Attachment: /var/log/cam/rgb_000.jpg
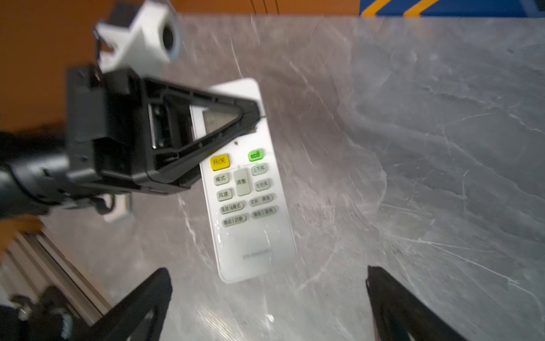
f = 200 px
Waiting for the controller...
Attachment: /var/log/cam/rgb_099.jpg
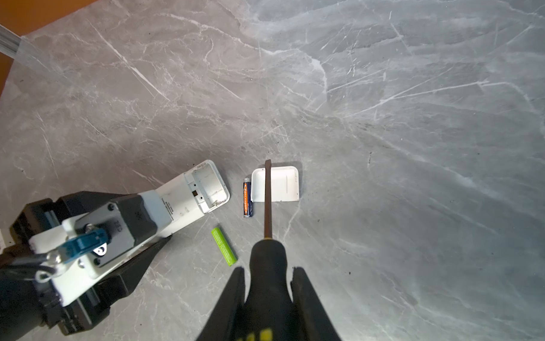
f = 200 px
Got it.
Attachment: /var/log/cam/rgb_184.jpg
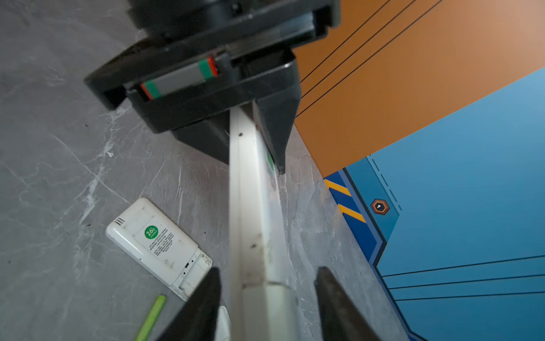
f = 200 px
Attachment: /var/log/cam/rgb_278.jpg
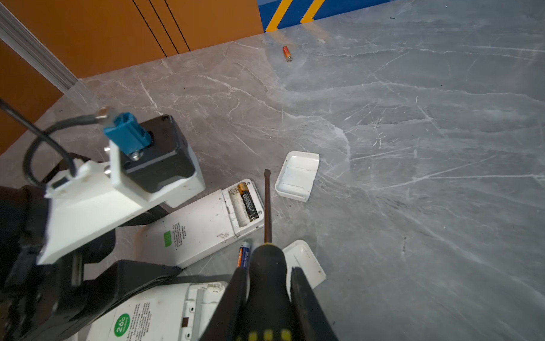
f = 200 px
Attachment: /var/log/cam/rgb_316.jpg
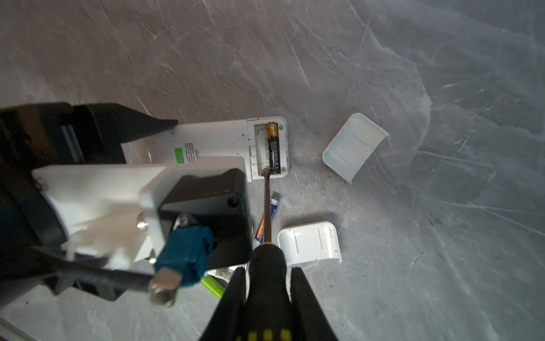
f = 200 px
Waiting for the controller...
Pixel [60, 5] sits 0.234 metres from the camera.
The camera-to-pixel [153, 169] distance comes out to 0.084 metres.
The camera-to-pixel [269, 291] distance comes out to 0.075 metres.
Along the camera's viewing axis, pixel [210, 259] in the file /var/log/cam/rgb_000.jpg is 0.353 metres out.
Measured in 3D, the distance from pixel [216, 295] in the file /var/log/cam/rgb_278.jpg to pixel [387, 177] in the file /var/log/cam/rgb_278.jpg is 0.197 metres.
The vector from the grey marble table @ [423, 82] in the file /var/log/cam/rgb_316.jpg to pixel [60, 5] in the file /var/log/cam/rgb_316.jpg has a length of 0.423 metres.
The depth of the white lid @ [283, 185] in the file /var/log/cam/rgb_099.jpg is 0.229 metres.
